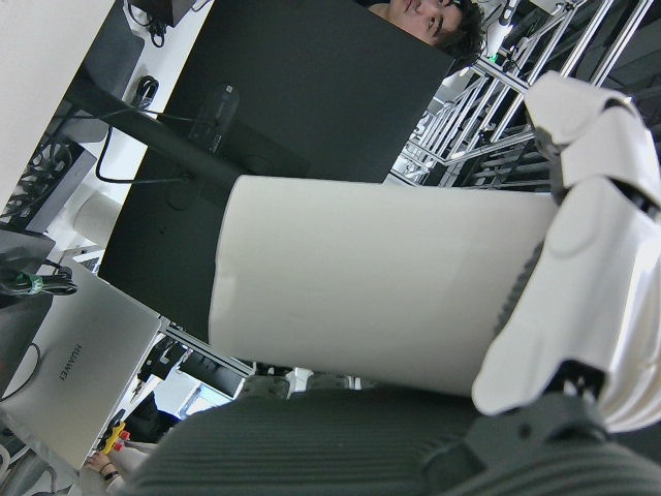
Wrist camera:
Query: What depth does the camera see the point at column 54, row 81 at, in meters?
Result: 0.451
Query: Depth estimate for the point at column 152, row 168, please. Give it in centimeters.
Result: 68.9
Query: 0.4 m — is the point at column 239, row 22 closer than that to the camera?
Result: No
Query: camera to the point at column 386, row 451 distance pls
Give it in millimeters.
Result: 87
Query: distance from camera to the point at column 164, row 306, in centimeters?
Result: 73.9
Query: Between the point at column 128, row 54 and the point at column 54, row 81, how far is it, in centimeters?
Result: 21.1
